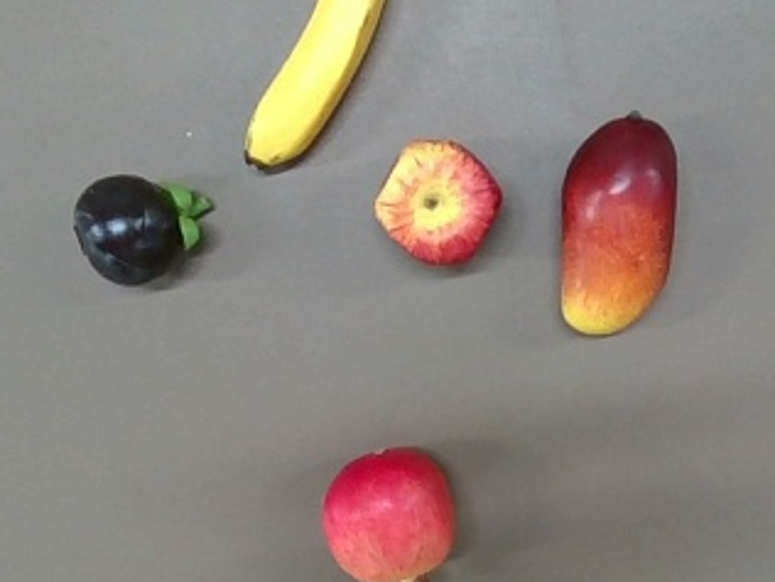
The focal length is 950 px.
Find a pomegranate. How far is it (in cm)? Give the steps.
Pixel: (388, 516)
Edges: (324, 520), (454, 520)
Span in pixels = 454 - 324 = 130 px
True span ≈ 7.4 cm
Depth = focal length · true span / span in pixels = 950 · 7.4 / 130 = 54.1 cm
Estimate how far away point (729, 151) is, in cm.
55.1
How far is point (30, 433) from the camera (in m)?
0.592
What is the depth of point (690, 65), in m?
0.543
